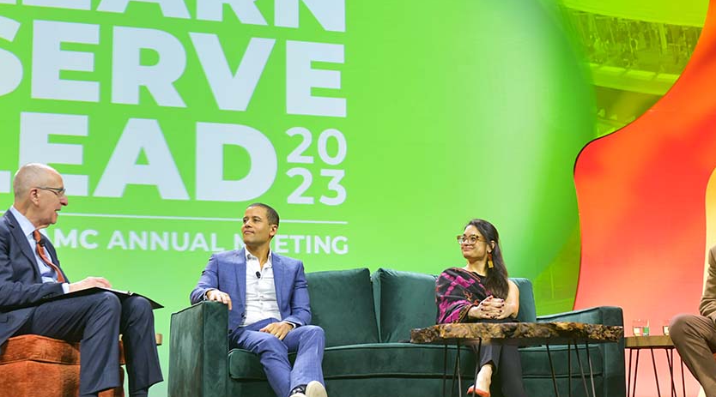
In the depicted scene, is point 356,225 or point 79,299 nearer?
point 79,299

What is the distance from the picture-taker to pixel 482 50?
5.98 meters

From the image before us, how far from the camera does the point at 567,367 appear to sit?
454 cm

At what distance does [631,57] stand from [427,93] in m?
1.34

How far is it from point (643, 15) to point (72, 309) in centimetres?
412

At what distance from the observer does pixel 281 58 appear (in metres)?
5.60

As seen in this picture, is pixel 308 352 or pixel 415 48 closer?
pixel 308 352

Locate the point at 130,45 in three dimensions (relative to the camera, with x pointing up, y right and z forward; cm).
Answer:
(78, -116, 536)

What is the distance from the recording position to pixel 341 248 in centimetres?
552

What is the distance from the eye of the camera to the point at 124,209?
17.1 ft

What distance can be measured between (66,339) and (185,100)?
6.46 feet

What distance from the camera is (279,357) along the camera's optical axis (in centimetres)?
401

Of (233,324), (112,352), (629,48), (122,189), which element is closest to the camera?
(112,352)

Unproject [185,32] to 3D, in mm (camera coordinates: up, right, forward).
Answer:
(862, -895, 5466)

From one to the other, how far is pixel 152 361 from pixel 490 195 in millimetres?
2575

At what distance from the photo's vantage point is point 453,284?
4.47 metres

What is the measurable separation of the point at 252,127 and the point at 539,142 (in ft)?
5.44

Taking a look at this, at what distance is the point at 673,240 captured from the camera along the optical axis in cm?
620

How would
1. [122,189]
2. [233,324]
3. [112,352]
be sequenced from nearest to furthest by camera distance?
[112,352] → [233,324] → [122,189]

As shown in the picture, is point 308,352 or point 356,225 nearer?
point 308,352

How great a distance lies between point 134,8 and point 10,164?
1.02 m

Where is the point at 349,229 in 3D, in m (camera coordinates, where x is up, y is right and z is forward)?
(-0.16, -0.04, 5.56)

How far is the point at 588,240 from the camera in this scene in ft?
19.7
